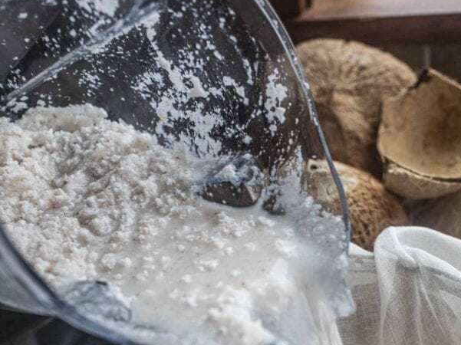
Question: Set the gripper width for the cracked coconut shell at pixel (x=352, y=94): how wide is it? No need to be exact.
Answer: 106mm

